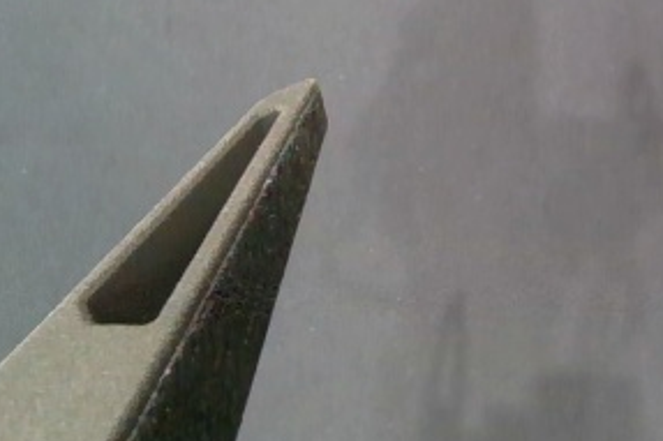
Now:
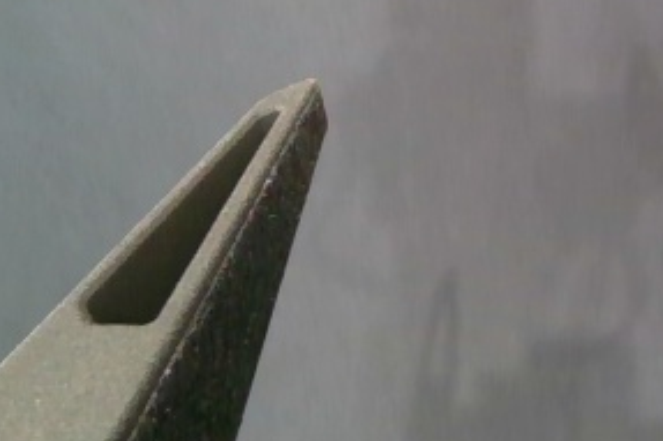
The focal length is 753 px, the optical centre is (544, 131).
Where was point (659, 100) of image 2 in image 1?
[662, 130]
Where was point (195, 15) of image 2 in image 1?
[216, 48]
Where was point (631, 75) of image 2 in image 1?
[635, 105]
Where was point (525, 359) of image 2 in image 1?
[532, 381]
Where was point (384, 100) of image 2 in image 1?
[397, 130]
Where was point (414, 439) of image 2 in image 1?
out of view
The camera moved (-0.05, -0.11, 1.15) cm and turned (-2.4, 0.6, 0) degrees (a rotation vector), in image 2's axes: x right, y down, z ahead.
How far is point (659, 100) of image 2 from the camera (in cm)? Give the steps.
Same point in image 1: (662, 130)
Lens distortion: small
Corrected for the turn = (662, 130) rotated by (2.4, -0.6, 0) degrees = (654, 98)
Shift in x = 654 - 659 = -5 px, too small to triangulate
Depth ≈ 31.9 cm
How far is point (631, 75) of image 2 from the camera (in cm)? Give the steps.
Same point in image 1: (635, 105)
Lens distortion: small
Corrected for the turn = (635, 105) rotated by (2.4, -0.6, 0) degrees = (627, 73)
Shift in x = 627 - 631 = -4 px, too small to triangulate
Depth ≈ 32.2 cm
